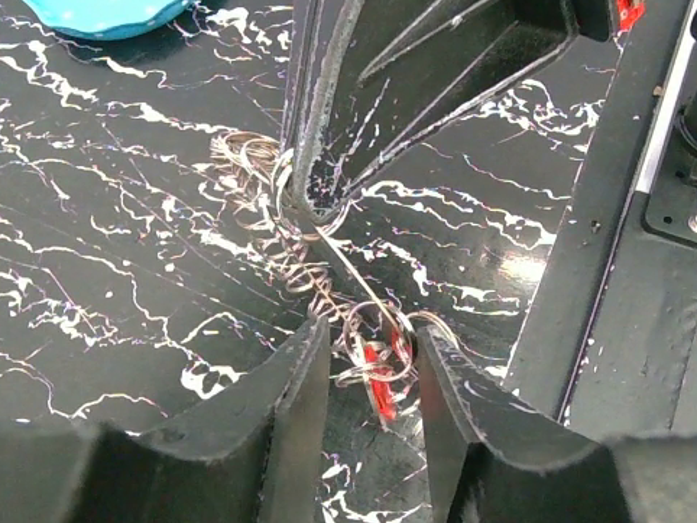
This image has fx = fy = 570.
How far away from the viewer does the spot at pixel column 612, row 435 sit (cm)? 33.5
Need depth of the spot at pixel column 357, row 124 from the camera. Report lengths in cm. 13.2
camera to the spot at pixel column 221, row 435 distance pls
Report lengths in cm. 7.8
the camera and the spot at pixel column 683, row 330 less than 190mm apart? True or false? False.
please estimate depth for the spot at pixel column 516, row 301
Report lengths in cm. 38.1
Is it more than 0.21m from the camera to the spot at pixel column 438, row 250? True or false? True.
